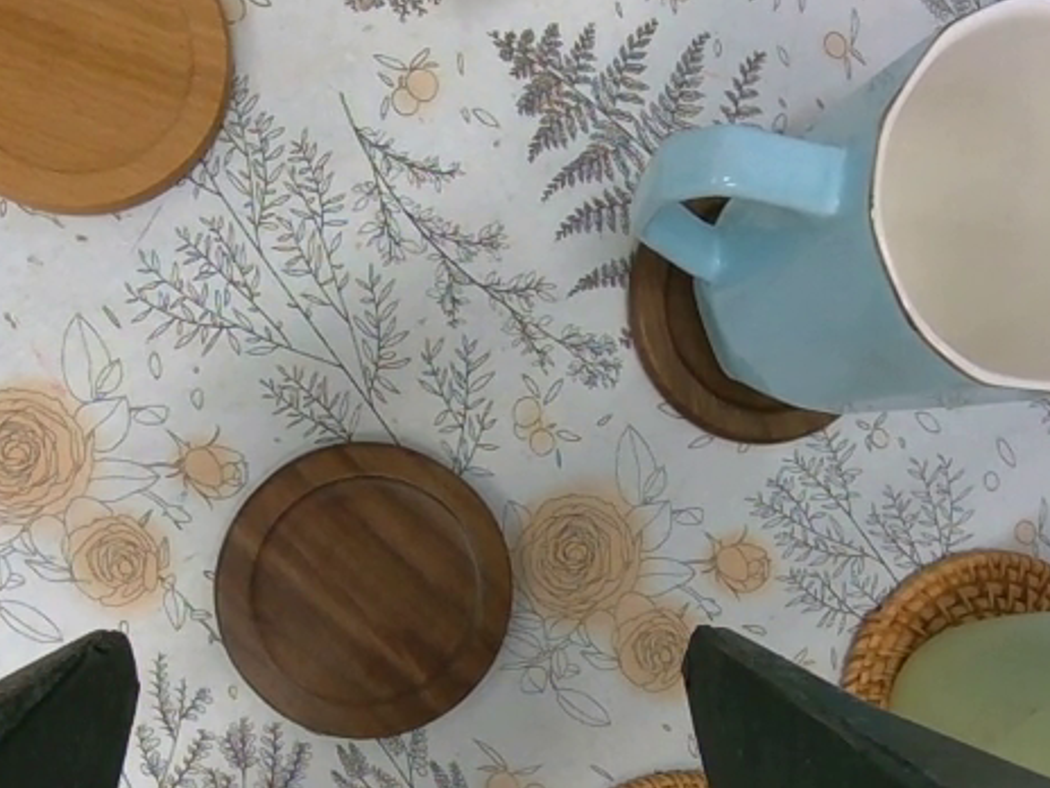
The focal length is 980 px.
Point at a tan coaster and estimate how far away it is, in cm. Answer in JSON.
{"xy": [69, 80], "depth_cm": 27.8}
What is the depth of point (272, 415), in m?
0.296
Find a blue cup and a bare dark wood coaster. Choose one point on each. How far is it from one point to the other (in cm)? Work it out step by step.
Blue cup: pixel (962, 204), depth ≈ 25.2 cm
Bare dark wood coaster: pixel (365, 592), depth ≈ 29.7 cm
Offset across the image ≈ 18.8 cm
Depth offset = 29.7 - 25.2 = 4.5 cm
Total distance = √(offset across the image² + depth offset²) = √(18.8² + 4.5²) = 19.3 cm
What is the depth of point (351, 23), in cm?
29.5
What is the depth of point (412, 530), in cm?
29.8
